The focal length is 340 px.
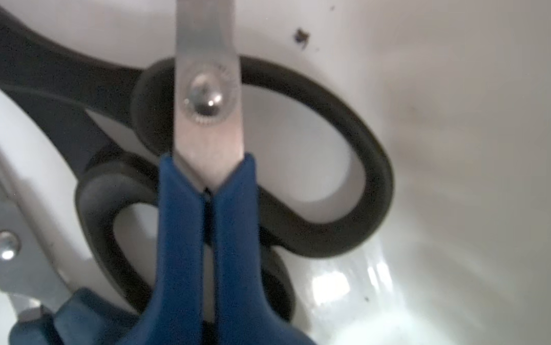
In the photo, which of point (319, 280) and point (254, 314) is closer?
point (254, 314)

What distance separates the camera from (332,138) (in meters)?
0.10

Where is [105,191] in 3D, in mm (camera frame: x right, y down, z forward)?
(-44, 4, 81)

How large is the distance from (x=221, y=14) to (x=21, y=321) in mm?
91

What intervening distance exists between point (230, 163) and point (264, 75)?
2.3 cm

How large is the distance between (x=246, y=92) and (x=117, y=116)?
0.03m

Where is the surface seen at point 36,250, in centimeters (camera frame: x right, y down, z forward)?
(-6.3, 2.0, 8.0)

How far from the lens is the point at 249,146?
91 mm

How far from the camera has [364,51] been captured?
9.2 cm

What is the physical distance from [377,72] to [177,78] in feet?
0.16

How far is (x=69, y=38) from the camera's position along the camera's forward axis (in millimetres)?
76

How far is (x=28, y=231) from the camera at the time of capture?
79mm

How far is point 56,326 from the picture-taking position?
8.4 cm

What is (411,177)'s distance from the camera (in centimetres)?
10.2

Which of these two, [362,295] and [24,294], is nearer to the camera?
[24,294]

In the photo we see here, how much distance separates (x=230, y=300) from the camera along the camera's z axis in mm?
74

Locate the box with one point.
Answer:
[509,131]
